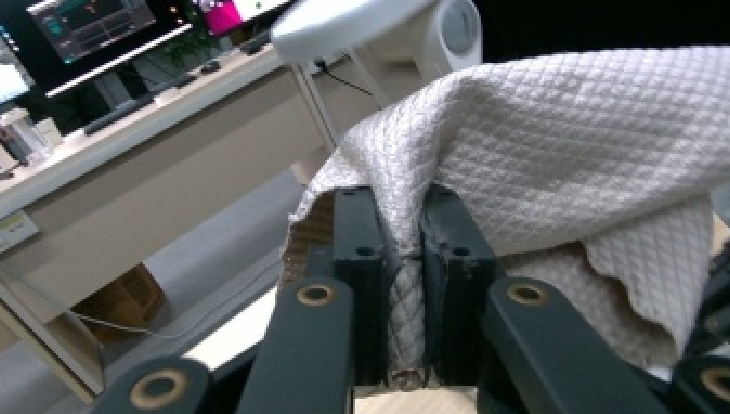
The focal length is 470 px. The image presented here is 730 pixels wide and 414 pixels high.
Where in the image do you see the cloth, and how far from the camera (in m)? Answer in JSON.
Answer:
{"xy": [592, 154], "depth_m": 0.107}

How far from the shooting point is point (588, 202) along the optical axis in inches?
4.31

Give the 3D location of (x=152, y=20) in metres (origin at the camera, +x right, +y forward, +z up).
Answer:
(-0.830, 1.785, 0.729)

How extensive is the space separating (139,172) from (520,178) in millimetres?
1601

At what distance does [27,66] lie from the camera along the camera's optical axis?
1.601 meters

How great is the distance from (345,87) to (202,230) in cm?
116.5

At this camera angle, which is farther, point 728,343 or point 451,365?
point 728,343

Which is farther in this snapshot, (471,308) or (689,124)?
(689,124)

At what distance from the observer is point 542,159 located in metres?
0.106

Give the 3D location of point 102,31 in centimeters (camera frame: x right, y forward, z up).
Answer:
(-98.1, 170.2, 65.7)

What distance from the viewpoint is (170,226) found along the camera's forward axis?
63.27 inches

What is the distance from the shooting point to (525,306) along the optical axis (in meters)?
0.067

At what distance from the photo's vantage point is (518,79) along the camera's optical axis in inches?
3.95

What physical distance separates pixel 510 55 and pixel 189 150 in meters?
1.134

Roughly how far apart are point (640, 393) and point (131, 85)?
215.4cm

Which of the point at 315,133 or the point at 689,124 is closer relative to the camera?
the point at 689,124

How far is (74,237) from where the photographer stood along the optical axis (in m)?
1.461

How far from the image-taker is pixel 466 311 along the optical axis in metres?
0.077
